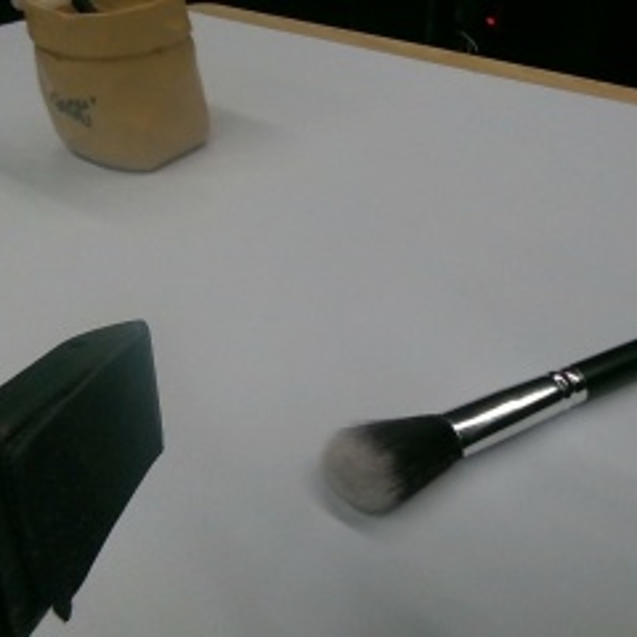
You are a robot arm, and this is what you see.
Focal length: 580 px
Question: How wide is the silver ferrule where the fingers would close on it?
Answer: 1.2 cm

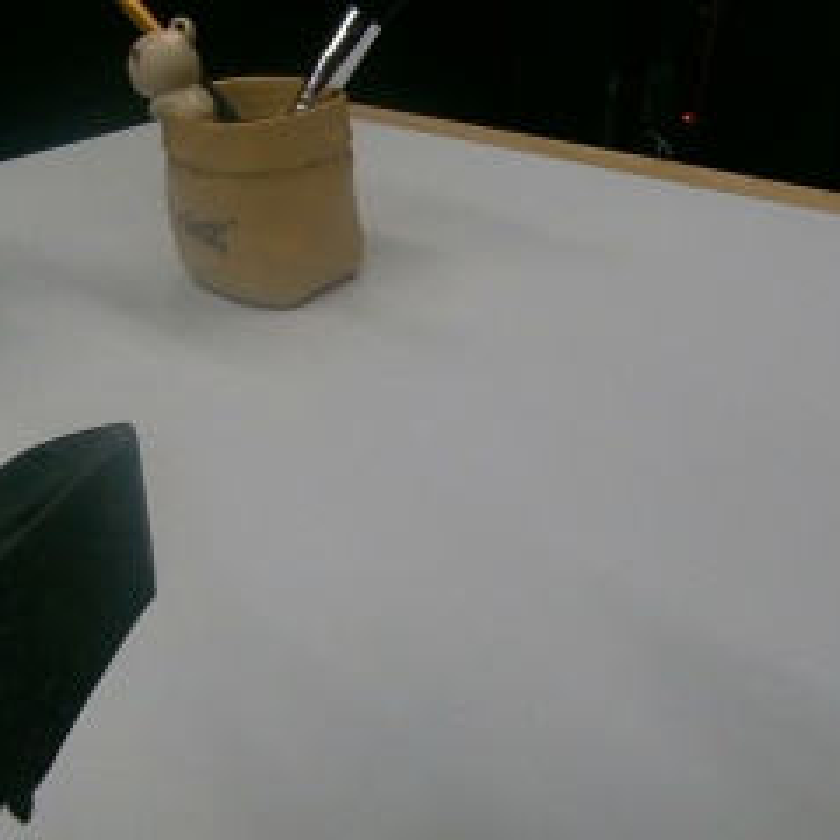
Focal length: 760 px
Question: How wide is the pen holder where the fingers would close on it?
Answer: 7.7 cm

